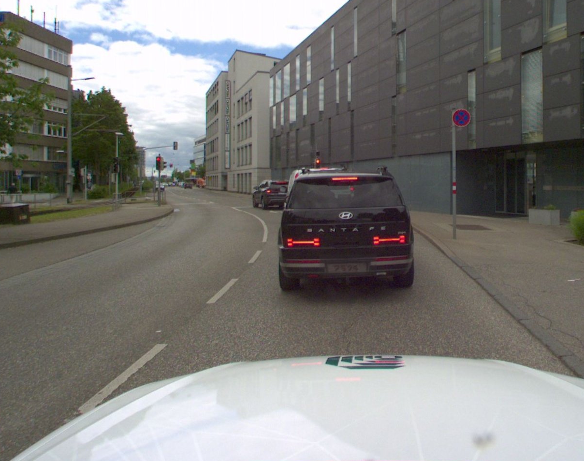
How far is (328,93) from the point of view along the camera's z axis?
109 feet

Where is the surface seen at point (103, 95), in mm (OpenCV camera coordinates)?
(-22151, -16184, 58953)

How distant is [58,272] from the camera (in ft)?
31.1

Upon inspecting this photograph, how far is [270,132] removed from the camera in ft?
162

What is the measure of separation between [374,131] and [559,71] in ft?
43.8

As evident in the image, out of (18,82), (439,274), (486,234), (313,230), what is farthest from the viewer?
(18,82)

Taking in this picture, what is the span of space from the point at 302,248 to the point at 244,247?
562cm

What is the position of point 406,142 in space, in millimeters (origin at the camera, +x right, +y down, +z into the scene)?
(5911, -4393, 22840)

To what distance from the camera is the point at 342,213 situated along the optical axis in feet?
19.0

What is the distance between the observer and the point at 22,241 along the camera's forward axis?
44.0ft

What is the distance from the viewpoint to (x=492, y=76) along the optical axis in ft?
54.2

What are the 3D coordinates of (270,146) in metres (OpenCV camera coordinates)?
(-1.85, -8.80, 49.50)

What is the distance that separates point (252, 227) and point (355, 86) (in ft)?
52.2

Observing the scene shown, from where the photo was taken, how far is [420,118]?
21405 mm

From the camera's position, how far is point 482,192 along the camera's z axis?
20.2 metres

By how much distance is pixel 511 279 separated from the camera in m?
6.60

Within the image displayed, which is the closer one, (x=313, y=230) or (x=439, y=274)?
(x=313, y=230)

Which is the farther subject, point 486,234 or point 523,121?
point 523,121

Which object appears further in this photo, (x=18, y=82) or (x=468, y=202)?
(x=468, y=202)

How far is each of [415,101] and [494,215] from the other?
6915 millimetres

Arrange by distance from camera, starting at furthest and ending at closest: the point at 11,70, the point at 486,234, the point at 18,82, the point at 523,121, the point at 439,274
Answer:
the point at 523,121
the point at 11,70
the point at 18,82
the point at 486,234
the point at 439,274

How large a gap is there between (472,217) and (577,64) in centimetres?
666

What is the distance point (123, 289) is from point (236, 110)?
64.2 metres
